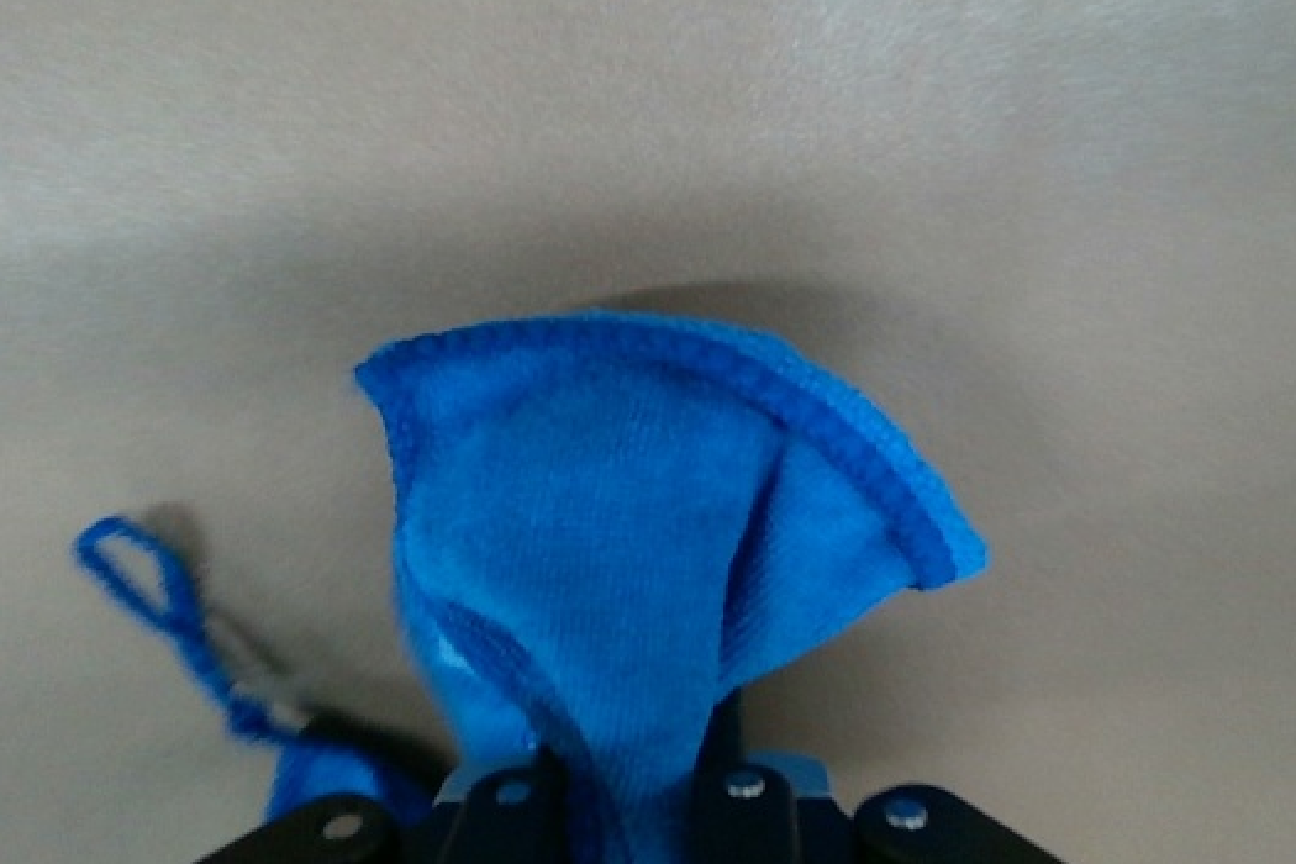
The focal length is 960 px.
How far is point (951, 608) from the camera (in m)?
0.17
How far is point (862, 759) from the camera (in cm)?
17.6
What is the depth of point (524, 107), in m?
0.15
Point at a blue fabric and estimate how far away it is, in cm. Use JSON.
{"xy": [650, 507], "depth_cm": 13.8}
